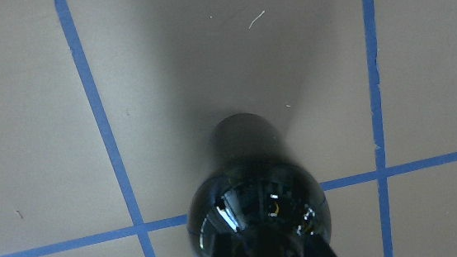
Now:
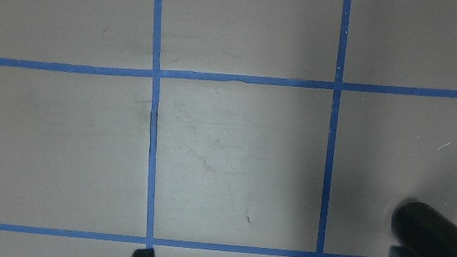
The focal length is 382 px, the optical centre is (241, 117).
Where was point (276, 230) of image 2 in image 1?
[68, 212]
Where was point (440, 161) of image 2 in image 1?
[257, 43]
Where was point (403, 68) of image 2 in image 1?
out of view
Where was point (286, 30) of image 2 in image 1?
out of view
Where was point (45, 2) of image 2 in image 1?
out of view
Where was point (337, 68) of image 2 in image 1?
out of view
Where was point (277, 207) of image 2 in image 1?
[52, 181]
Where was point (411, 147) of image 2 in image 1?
[206, 35]
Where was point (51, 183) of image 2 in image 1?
out of view
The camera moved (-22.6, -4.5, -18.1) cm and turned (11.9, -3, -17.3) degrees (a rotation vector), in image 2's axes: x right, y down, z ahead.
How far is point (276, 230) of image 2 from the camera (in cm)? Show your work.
In image 1: (68, 212)
Lens distortion: small
With the camera's turn undone = (68, 212) rotated by (-11.9, 3, 17.3) degrees = (49, 240)
Shift in x = 49 - 276 = -227 px
Pixels from centre = 49 - 241 = -192 px
Depth = (focal length × move right - pixels from centre × move ahead) / shift = (382 × (-22.6) - (-192) × (-18.1)) / (-227) = (-8633.2 - 3475.2) / (-227) = -12108.4 / (-227) = 53.3 cm
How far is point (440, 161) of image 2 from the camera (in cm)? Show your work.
In image 1: (257, 43)
Lens distortion: small
With the camera's turn undone = (257, 43) rotated by (-11.9, 3, 17.3) degrees = (286, 133)
Shift in x = 286 - 440 = -154 px
Pixels from centre = 286 - 241 = 45 px
Depth = (focal length × move right - pixels from centre × move ahead) / shift = (382 × (-22.6) - 45 × (-18.1)) / (-154) = (-8633.2 - (-814.5)) / (-154) = -7818.7 / (-154) = 50.8 cm
